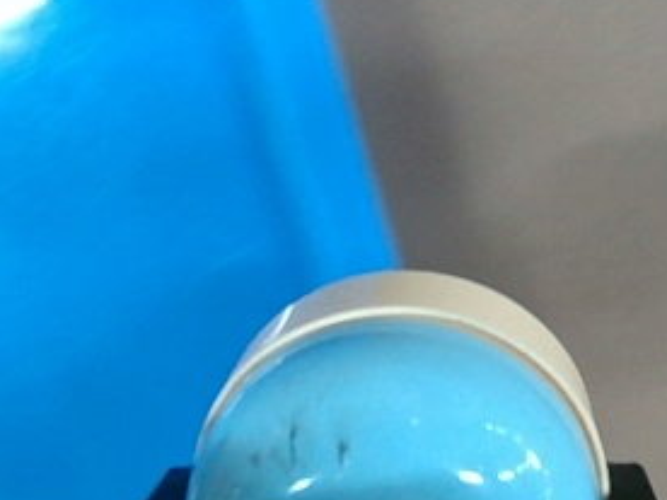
At what distance from the camera does the surface at column 460, row 305 appear? -> 137 mm
Can you tell how far the surface at column 271, row 440 is from the camera? -> 125 mm
Assess if the surface at column 271, row 407 is at a larger distance from the camera than the surface at column 235, row 322. Write 1 for yes and 0 for no. -> 0
Could you estimate how far the surface at column 286, row 117 is from the camera? -> 195 mm
Give me the depth of the surface at column 235, row 119. -> 228 mm
depth of the surface at column 245, row 373 -> 140 mm
The surface at column 235, row 322 is how far from the surface at column 286, row 117? -> 69 mm
Roughly how far is the surface at column 460, row 305 from the surface at column 271, row 440 in the actual scene? -> 33 mm
